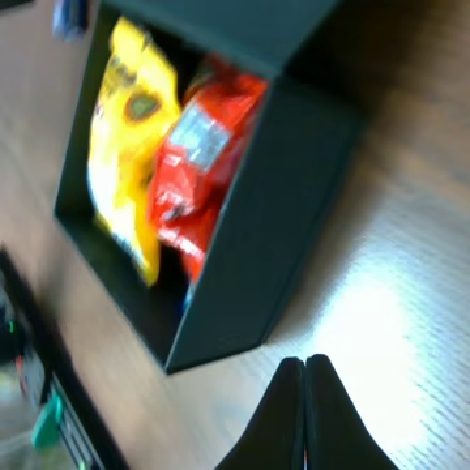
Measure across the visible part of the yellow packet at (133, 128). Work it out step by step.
Actual size ≈ 14.7 cm
Edges: (119, 243), (146, 35)
Size in pixels = √((146 − 119)² + (243 − 35)²) = 210 px
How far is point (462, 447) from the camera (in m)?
0.217
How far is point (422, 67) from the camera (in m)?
0.228
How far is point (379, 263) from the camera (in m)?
0.247
